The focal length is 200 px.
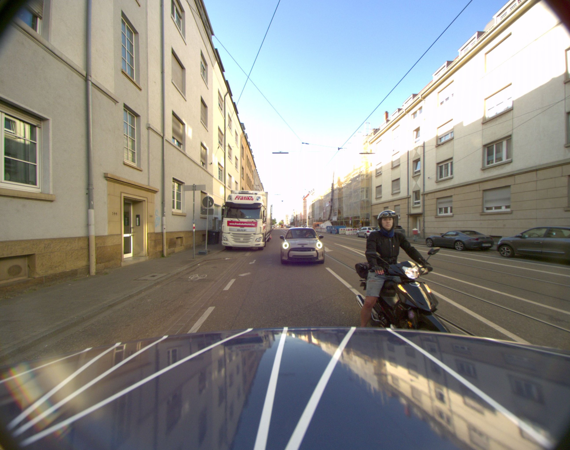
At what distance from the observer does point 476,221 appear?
14852 millimetres

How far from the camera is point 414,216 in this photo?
2160cm

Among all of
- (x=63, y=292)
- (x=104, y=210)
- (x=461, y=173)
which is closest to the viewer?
(x=63, y=292)

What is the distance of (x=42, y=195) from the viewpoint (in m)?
4.54

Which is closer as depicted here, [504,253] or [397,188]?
[504,253]

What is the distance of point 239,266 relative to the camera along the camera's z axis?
325 inches

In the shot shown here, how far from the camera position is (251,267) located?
798cm

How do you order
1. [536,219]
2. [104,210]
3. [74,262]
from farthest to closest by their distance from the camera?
[536,219], [104,210], [74,262]

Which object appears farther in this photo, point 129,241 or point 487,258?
point 487,258

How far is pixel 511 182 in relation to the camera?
1260 centimetres

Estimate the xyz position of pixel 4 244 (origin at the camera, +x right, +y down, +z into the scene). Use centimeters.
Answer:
(-546, 32, 389)

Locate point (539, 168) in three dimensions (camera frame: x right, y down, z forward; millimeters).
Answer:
(14129, -3251, 11158)

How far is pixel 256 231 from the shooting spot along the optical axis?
451 inches

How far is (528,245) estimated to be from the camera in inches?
344

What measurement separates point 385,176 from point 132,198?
92.7ft

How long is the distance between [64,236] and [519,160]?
21441 mm

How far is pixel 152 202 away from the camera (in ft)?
27.7

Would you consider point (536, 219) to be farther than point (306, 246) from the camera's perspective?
Yes

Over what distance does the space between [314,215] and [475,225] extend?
214 feet

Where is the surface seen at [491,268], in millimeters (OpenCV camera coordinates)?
(7705, 1556, 7515)

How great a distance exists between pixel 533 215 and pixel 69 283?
2082 centimetres

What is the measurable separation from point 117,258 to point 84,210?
6.04ft

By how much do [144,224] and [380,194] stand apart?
2876cm
